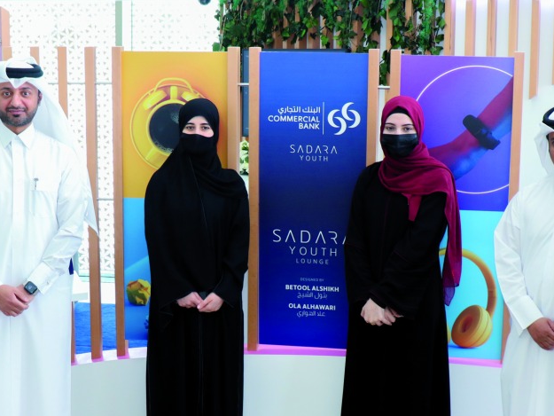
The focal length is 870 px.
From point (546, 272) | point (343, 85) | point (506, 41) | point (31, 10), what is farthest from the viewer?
point (31, 10)

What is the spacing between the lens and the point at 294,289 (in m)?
4.11

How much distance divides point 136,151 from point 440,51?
3.59 m

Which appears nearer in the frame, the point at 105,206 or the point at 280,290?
the point at 280,290

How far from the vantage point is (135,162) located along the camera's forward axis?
162 inches

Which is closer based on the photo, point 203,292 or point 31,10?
point 203,292

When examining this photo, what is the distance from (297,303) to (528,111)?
11.2 feet

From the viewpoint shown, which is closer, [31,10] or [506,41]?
[506,41]

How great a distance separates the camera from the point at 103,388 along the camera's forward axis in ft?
13.8

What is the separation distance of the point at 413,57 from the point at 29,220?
184 centimetres

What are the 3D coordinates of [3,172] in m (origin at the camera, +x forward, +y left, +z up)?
(3.51, 1.11, 0.14)

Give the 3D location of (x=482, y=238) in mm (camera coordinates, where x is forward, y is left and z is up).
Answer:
(3989, -943, -139)

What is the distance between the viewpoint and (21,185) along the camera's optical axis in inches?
138

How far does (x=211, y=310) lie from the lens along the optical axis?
3703 mm

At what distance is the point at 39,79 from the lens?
3.55m

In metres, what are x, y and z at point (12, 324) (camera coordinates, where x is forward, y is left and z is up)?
(3.47, 1.07, -0.47)

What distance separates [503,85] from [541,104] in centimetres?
296

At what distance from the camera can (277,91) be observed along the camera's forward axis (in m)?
4.04

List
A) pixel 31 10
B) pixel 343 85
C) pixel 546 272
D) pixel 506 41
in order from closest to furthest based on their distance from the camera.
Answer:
pixel 546 272 → pixel 343 85 → pixel 506 41 → pixel 31 10

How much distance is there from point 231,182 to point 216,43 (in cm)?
444

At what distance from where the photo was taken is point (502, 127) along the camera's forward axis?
13.0ft

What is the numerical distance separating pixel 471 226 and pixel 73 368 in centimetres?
202

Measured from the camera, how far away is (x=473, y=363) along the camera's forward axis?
3.98 metres
